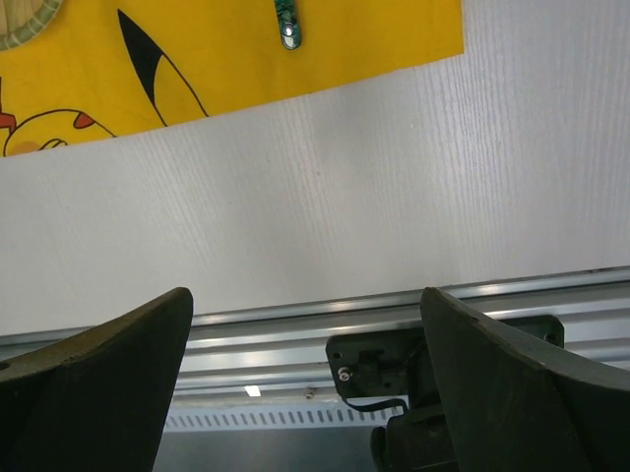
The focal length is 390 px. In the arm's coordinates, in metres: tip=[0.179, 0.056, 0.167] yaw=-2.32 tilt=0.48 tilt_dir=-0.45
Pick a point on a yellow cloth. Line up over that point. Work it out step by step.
Yellow cloth: at (73, 88)
Going straight down, the gripper lands at: (340, 182)
Error right in the image ≈ -0.204 m
Error up in the image ≈ 0.064 m
Image right, in the arm's axes = (cos(yaw), sin(yaw)) = (cos(-2.32), sin(-2.32)) = (-0.681, -0.732)
Image up, in the arm's axes = (-sin(yaw), cos(yaw)) = (0.732, -0.681)
Move = error right × image right + error up × image up = -0.204 × (-0.681, -0.732) + 0.064 × (0.732, -0.681) = (0.186, 0.106) m
Goal = tip + move = (0.179, 0.056) + (0.186, 0.106) = (0.365, 0.162) m
Distance to move = √(0.186² + 0.106²) = 0.214 m
Lined up before the move (within 0.02 m)? 0.214 ≥ 0.02, so no
